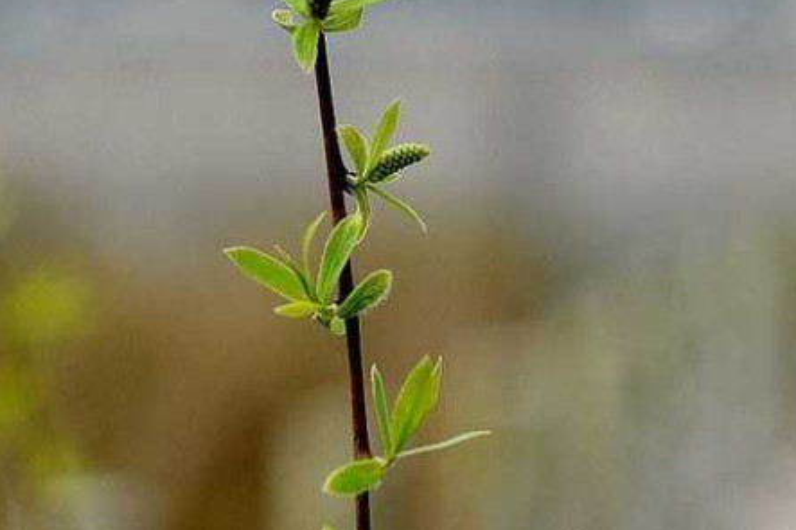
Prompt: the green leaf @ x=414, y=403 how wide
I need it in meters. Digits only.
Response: 0.008

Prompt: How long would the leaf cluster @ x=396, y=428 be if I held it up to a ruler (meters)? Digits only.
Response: 0.035

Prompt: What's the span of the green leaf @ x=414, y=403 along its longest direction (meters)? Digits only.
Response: 0.022

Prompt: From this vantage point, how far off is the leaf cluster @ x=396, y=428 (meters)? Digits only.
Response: 0.444

